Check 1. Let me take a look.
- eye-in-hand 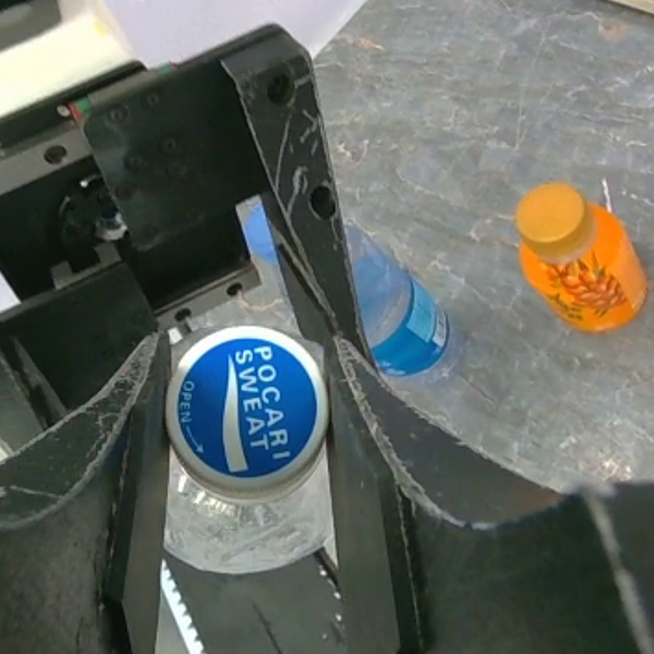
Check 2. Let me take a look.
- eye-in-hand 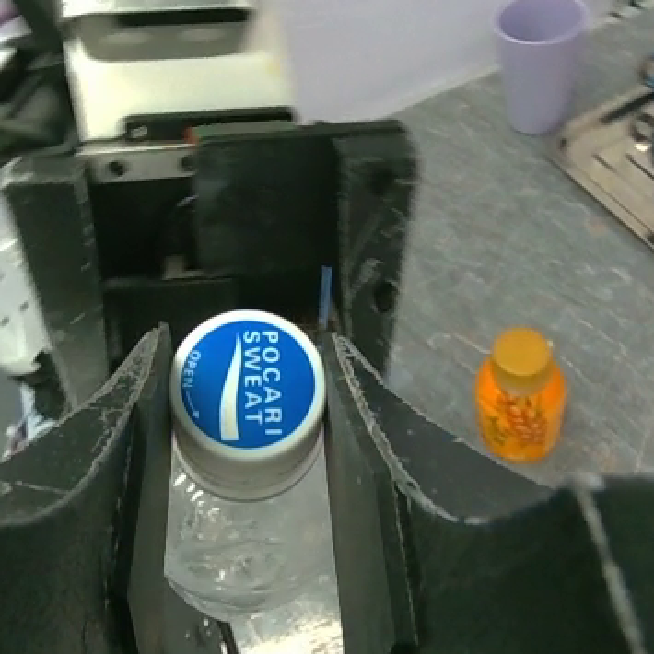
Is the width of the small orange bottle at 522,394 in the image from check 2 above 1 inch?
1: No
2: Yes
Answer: 2
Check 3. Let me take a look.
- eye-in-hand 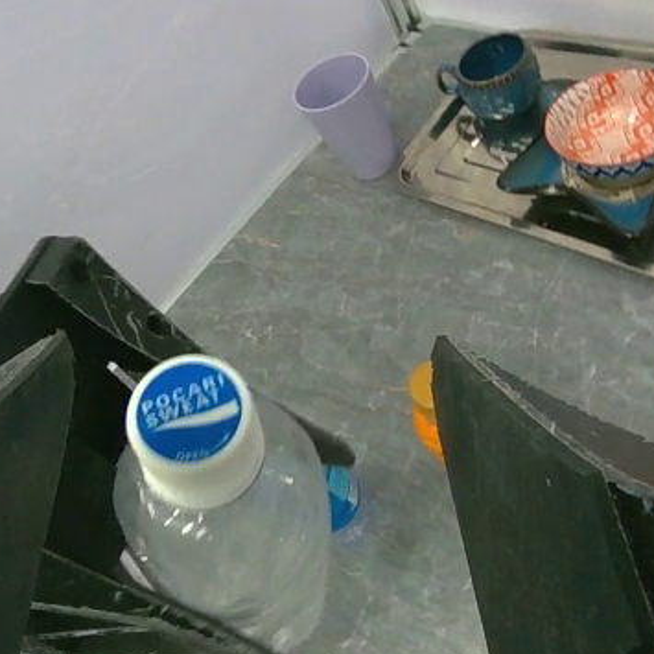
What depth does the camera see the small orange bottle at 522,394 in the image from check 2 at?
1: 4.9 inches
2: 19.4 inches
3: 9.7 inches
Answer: 2
